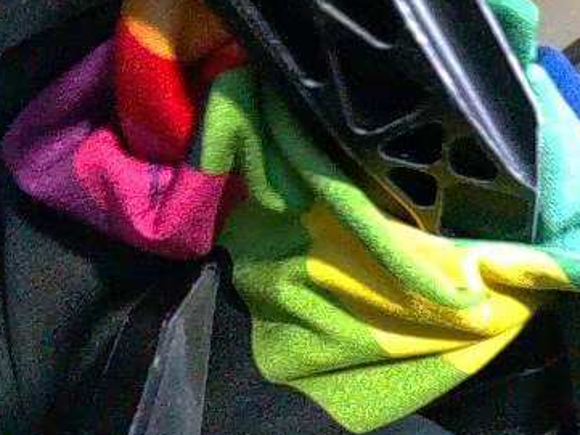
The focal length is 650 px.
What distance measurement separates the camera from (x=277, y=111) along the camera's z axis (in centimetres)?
8.1

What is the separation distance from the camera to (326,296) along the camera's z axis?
0.318ft

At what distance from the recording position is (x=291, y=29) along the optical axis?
0.238ft

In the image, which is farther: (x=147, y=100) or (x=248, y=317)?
(x=248, y=317)

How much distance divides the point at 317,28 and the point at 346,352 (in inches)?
1.95

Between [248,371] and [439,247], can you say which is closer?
[439,247]

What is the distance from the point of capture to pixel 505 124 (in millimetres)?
78

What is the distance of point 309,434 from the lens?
11.3cm

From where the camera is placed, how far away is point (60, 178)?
0.309 feet

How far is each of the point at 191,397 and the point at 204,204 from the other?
0.027 meters

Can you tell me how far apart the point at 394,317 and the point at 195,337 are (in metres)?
0.029

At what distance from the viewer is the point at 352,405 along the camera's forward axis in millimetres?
102

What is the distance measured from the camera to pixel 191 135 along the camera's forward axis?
0.088m

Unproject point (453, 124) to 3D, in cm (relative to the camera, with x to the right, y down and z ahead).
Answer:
(1.9, -1.1, 7.5)

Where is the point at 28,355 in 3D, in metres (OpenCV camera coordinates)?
(-0.044, 0.023, 0.111)

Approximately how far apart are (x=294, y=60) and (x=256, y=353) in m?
0.054

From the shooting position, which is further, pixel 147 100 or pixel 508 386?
pixel 508 386

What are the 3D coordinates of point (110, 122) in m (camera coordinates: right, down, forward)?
(-0.025, -0.013, 0.093)

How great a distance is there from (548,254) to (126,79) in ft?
0.202

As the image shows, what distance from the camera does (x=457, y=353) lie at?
9.3 cm

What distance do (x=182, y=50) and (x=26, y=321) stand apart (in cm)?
5.7
